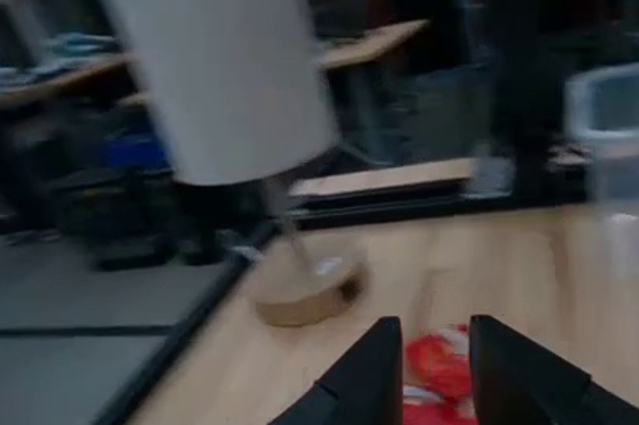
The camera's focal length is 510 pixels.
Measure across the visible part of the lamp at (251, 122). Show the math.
True size ~ 15.6 cm
Edge pixels: (169, 156), (326, 93)
Size in the image = sqrt((326 - 169)**2 + (156 - 93)**2) = 169 px
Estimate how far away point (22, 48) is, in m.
3.989
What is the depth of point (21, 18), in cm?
403.6
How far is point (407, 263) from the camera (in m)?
0.594
